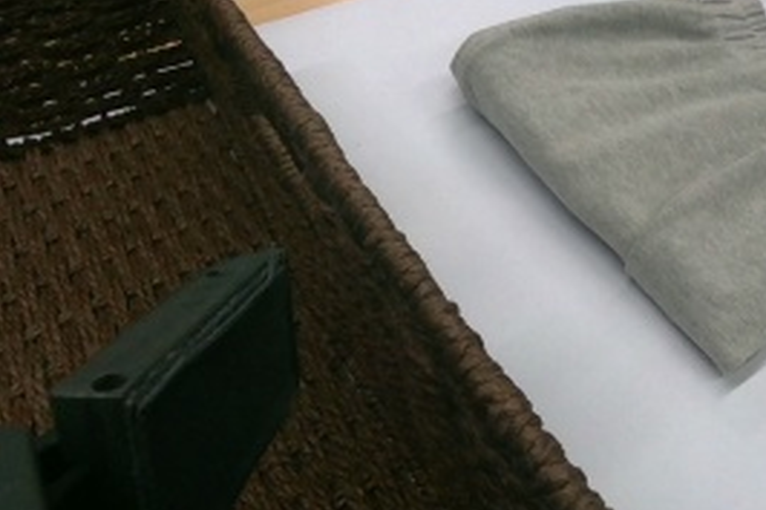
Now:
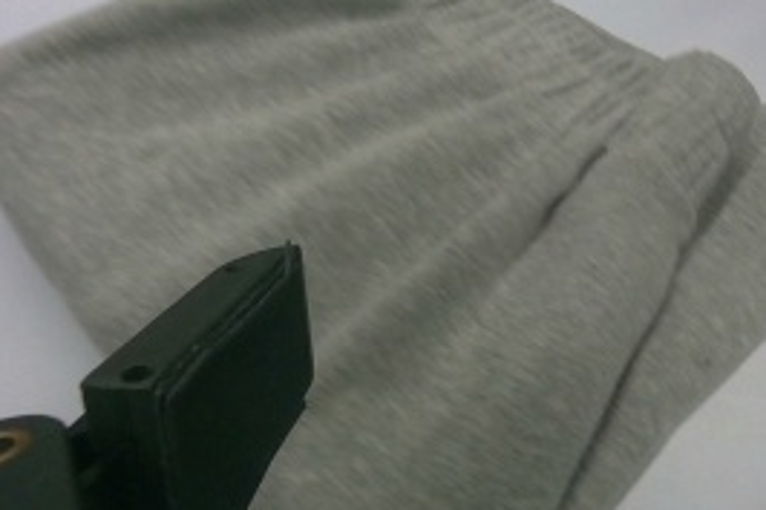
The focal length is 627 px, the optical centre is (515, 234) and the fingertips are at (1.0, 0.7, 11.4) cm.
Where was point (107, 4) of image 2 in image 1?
[553, 11]
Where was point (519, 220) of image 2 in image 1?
out of view
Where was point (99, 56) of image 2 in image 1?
[545, 37]
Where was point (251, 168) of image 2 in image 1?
[633, 105]
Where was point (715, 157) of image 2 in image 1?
out of view
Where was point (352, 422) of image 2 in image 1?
[701, 227]
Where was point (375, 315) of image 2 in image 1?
[707, 186]
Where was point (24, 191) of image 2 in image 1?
[512, 98]
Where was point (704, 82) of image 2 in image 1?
out of view
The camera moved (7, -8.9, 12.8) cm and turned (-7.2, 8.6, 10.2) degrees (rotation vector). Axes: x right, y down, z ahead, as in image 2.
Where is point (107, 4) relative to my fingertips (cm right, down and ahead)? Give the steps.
In image 1: (553, 11)
Lens distortion: small
With the camera's turn undone = (553, 11) rotated by (7.2, -8.6, -10.2) degrees = (408, -79)
Shift in x = 408 - 107 = 301 px
Pixels from centre = 408 - 515 = -107 px
Depth = (focal length · move right - pixels from centre · move ahead) / shift = (627 · 7 - (-107) · 12.8) / 301 = (4389 - (-1369.6)) / 301 = 5758.6 / 301 = 19.1 cm
Right of the camera ≈ -12.6 cm
Down from the camera ≈ -7.1 cm
From the fingertips = (right, down, depth) - fingertips = (-12.6, -7.1, 19.1) - (1.0, 0.7, 11.4) = (-13.6, -7.8, 7.7) cm
Is that point where the fingertips would close? no
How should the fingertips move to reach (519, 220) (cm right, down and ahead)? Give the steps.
In image 1: out of view, so can't triangulate
Depth ≈ 16.7 cm
Right of the camera = (x - centre x) · depth / focal length = (519 - 515) · 16.7 / 627 = 0.1 cm
Down from the camera = (y - centre y) · depth / focal length = (220 - 234) · 16.7 / 627 = -0.4 cm
From the fingertips = (right, down, depth) - fingertips = (0.1, -0.4, 16.7) - (1.0, 0.7, 11.4) = (-0.9, -1.1, 5.3) cm
Is that point where the fingertips would close? no
